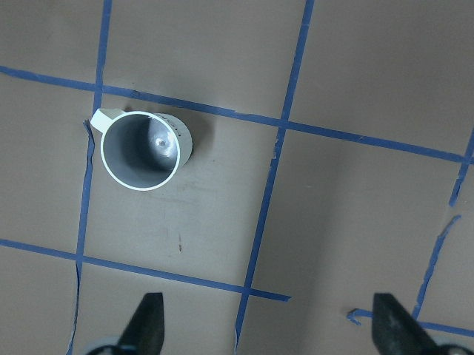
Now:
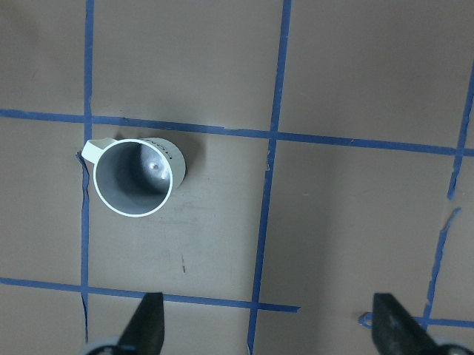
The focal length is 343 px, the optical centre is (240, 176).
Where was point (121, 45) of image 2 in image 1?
[139, 16]
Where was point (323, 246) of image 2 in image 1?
[320, 239]
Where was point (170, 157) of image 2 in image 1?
[179, 135]
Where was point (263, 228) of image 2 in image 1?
[263, 215]
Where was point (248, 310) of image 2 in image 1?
[239, 294]
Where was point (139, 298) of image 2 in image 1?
[133, 272]
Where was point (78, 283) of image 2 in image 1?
[74, 251]
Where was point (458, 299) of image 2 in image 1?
[447, 304]
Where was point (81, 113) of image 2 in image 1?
[93, 81]
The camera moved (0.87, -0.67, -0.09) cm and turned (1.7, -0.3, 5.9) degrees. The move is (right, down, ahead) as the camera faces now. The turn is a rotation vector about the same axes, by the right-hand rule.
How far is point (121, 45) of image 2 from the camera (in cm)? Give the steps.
Match in image 1: (139, 16)
Lens distortion: small
Corrected for the turn = (139, 16) rotated by (-1.7, 0.3, -5.9) degrees = (127, 39)
Disparity in x = 127 - 121 = 6 px, too small to triangulate
Estimated depth ≈ 42.6 cm
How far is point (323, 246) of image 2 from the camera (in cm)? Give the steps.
Match in image 1: (320, 239)
Lens distortion: small
Corrected for the turn = (320, 239) rotated by (-1.7, 0.3, -5.9) degrees = (329, 241)
Disparity in x = 329 - 323 = 6 px, too small to triangulate
Estimated depth ≈ 46.4 cm
